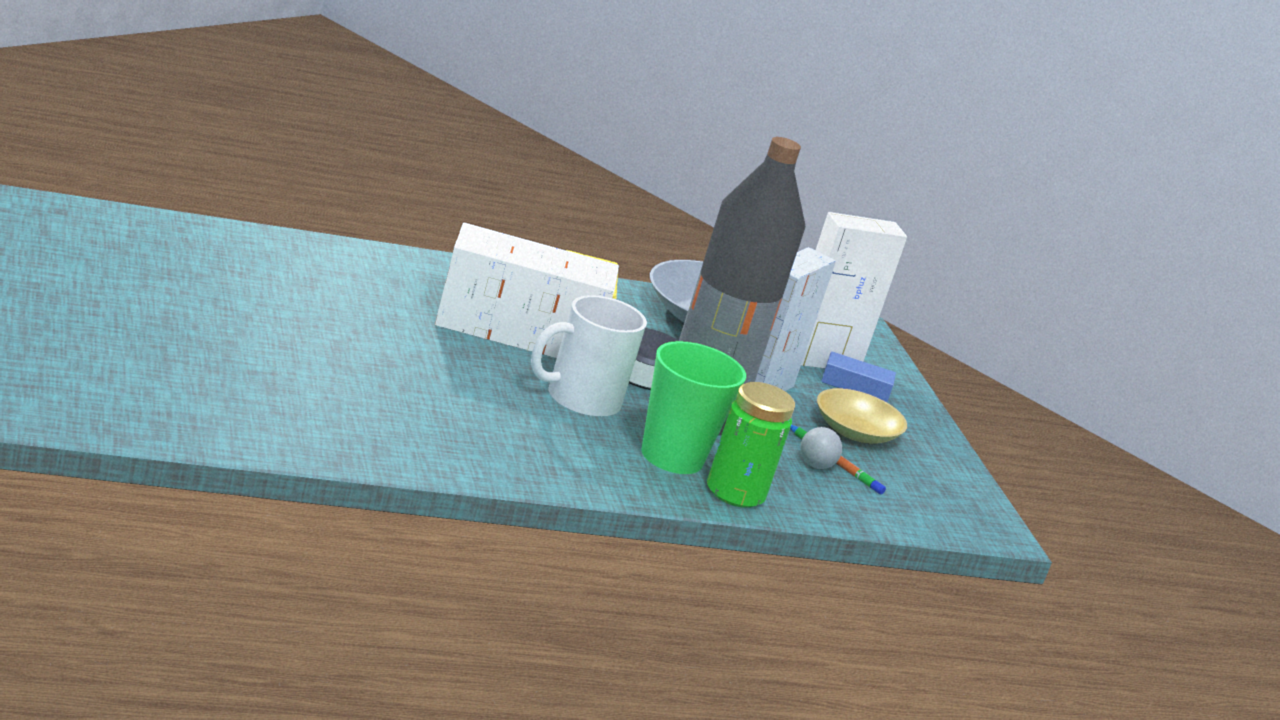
The box at (x=853, y=285) appears at a camera distance of 2.40m.
The camera is separated from the mug at (x=592, y=355) by 2.16m.
The distance of the point at (x=762, y=560) from the box at (x=853, y=285) is about 1.38m.
The ball at (x=821, y=448) sits 2.19m from the camera.
Measured in 3D, the distance from the bowl at (x=860, y=416) to the point at (x=778, y=354) is 0.13m.
As the crow flies, the ball at (x=821, y=448) to the point at (x=1206, y=143) is 2.37m.
The point at (x=579, y=296) lies at a distance from the mug at (x=592, y=355) of about 0.11m.
